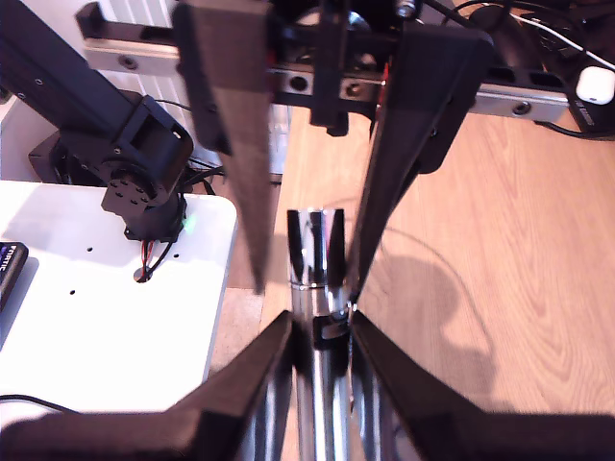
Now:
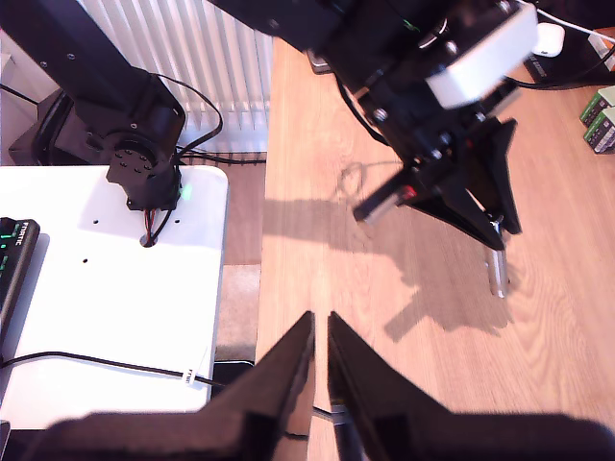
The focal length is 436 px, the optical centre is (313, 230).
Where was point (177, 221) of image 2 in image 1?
[176, 255]
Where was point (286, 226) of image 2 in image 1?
hidden
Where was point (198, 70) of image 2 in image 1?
hidden
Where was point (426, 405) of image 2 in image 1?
on the gripper
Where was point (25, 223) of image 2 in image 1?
[13, 246]
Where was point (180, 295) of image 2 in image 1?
[169, 340]
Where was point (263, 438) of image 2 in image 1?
on the gripper
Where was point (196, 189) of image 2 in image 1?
[201, 221]
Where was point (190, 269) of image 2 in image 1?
[184, 311]
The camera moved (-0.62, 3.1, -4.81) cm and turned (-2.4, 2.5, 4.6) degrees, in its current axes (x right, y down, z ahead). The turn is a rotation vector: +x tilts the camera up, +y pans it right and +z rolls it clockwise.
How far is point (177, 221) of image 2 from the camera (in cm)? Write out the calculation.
In image 1: (176, 255)
Lens distortion: small
Corrected for the turn = (176, 255) rotated by (2.4, -2.5, -4.6) degrees = (157, 249)
Disparity in y = 249 - 221 = 28 px
Pixels from centre = 249 - 230 = 19 px
Depth = (focal length × move down - pixels from centre × move ahead) / disparity = (436 × 3.1 - 19 × (-4.81)) / 28 = (1351.6 - (-91.39)) / 28 = 1442.99 / 28 = 51.5 cm
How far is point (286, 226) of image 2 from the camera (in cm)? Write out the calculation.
In image 1: hidden, so can't triangulate
Estimated depth ≈ 51.4 cm
